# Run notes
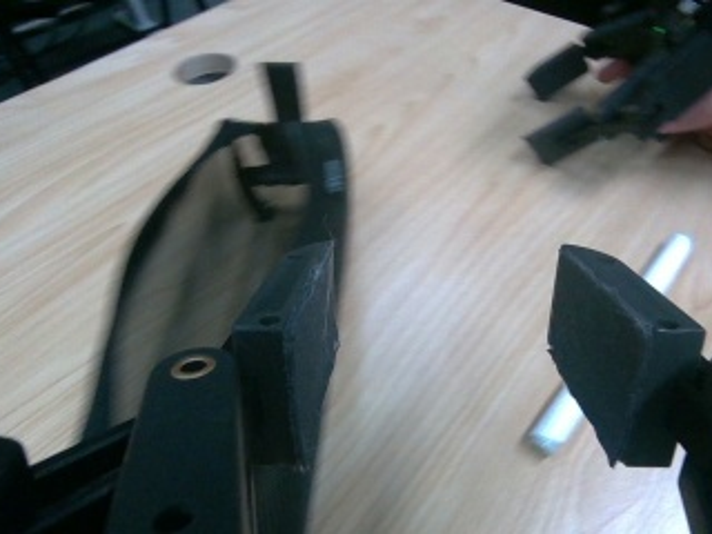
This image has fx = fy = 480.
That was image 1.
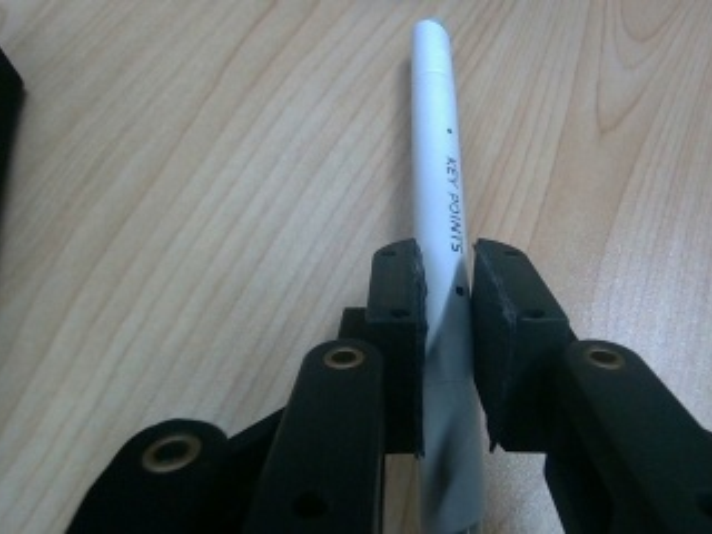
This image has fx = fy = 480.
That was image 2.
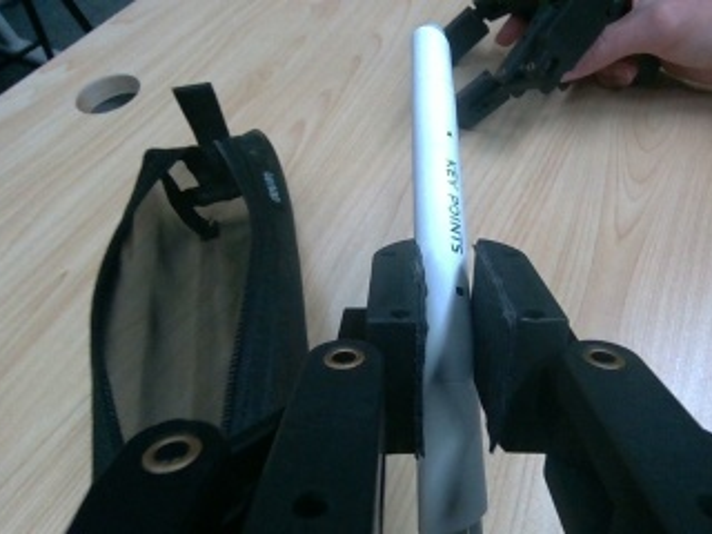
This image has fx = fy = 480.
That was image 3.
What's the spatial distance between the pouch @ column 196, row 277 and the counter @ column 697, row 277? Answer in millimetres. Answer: 271
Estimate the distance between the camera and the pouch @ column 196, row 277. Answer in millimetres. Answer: 281
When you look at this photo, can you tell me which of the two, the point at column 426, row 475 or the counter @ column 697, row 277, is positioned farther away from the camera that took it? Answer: counter @ column 697, row 277
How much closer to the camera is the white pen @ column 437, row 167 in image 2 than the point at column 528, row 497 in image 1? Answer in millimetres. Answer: 63
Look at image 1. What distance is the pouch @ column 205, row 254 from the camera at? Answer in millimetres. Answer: 276
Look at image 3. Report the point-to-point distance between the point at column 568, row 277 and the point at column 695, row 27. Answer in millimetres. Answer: 164
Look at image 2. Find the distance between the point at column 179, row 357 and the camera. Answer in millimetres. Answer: 126
